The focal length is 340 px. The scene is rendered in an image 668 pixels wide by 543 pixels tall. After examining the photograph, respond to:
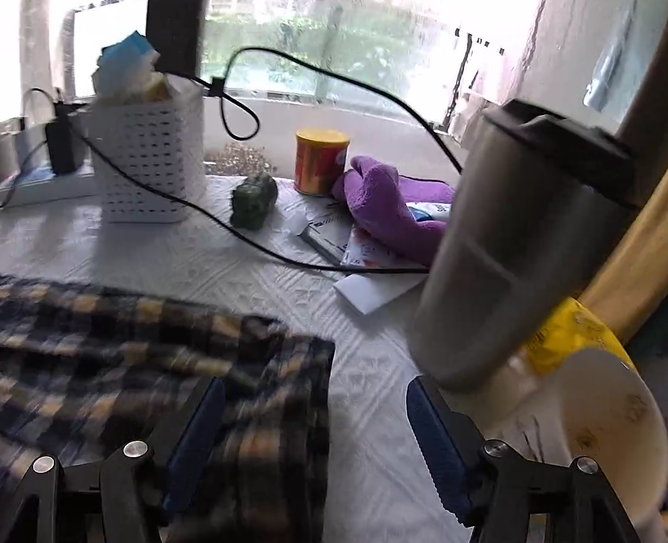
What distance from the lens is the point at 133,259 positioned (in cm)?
23.4

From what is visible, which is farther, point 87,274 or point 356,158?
point 356,158

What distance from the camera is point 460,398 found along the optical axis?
0.617 ft

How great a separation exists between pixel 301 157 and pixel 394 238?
144 millimetres

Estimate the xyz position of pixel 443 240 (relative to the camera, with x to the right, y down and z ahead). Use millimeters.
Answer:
(57, -17, 168)

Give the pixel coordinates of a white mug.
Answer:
(607,435)

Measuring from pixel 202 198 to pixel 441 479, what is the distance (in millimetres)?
312

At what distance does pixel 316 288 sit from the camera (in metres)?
0.241

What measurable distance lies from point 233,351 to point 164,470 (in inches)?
4.12

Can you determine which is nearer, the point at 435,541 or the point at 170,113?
the point at 435,541

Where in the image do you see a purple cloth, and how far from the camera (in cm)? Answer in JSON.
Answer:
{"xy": [389, 201], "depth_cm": 23.9}

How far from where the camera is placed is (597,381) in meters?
0.128

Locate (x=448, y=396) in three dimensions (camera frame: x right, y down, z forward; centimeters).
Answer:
(7.2, 7.5, 18.8)

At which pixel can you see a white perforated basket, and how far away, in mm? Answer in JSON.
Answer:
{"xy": [150, 163], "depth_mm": 235}

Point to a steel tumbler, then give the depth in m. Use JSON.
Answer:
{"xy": [520, 250], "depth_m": 0.126}

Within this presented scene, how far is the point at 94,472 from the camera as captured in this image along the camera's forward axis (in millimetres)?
56

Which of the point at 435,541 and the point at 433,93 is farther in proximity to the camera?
the point at 433,93

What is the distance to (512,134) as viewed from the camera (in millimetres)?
110

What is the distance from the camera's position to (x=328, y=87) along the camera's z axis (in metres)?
1.618

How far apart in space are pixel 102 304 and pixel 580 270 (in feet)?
0.840

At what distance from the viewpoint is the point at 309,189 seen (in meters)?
0.340
